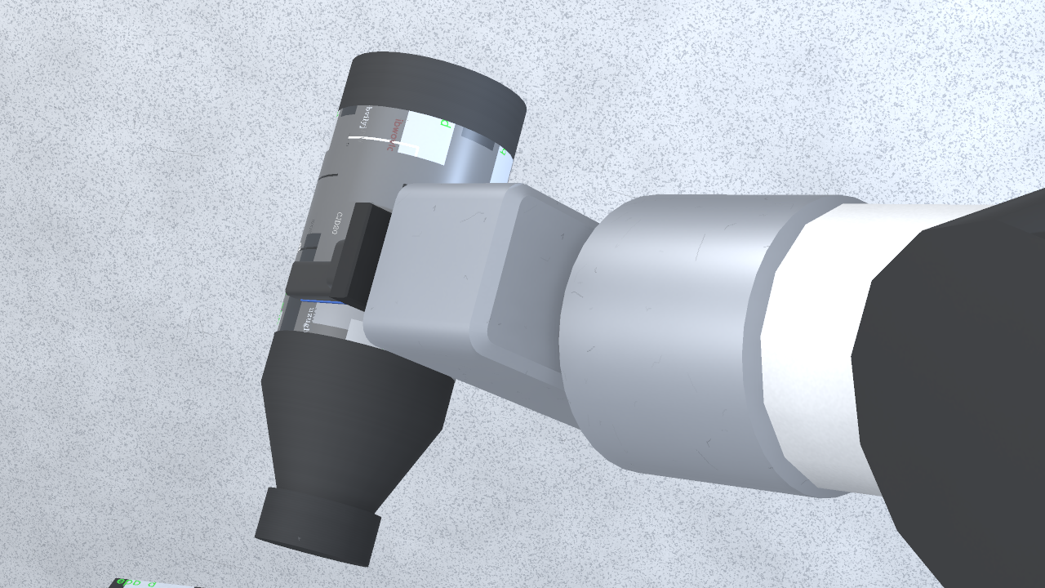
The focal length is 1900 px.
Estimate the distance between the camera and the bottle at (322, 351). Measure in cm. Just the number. 47
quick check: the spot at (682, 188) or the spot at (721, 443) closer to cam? spot at (721, 443)
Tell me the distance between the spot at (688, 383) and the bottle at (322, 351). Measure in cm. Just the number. 12
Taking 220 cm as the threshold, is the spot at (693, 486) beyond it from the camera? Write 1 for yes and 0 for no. 0
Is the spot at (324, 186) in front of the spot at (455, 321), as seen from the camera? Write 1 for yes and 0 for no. 0
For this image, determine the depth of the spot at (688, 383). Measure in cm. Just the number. 38
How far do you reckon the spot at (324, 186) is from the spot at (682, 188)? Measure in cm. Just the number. 52
